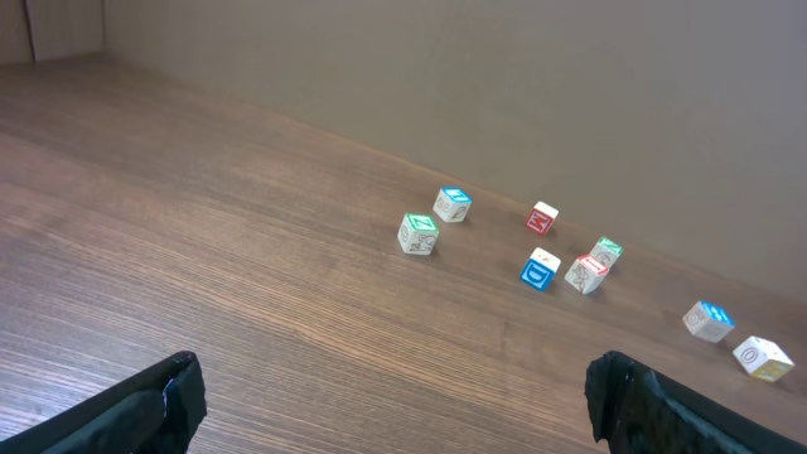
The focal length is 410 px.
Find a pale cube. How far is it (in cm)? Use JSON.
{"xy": [419, 231], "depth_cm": 41.5}
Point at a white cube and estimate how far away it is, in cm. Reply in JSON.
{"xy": [766, 363], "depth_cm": 42.0}
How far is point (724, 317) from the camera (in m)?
0.452
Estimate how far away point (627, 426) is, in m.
0.086
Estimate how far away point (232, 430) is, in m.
0.232
